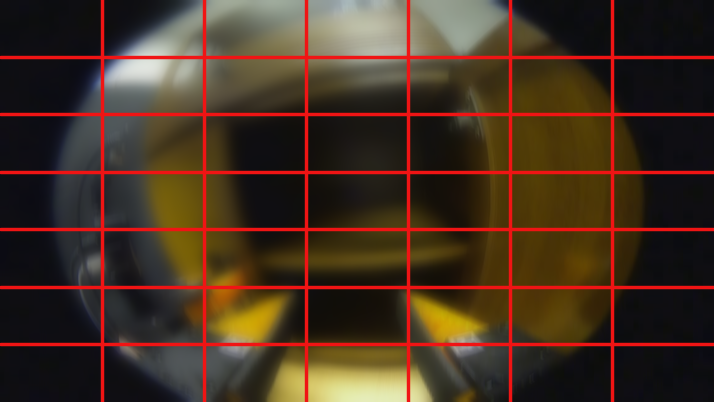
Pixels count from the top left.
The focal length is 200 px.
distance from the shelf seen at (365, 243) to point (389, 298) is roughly 20 cm
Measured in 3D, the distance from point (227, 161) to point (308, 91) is 8 cm.
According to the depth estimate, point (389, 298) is 30 cm from the camera.
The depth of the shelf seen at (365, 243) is 17 cm.
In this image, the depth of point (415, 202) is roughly 31 cm.
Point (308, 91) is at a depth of 11 cm.
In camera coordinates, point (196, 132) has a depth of 12 cm.
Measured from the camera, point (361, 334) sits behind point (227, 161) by 10 cm.
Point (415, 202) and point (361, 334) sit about 24 cm from each other.
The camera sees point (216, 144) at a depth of 12 cm.
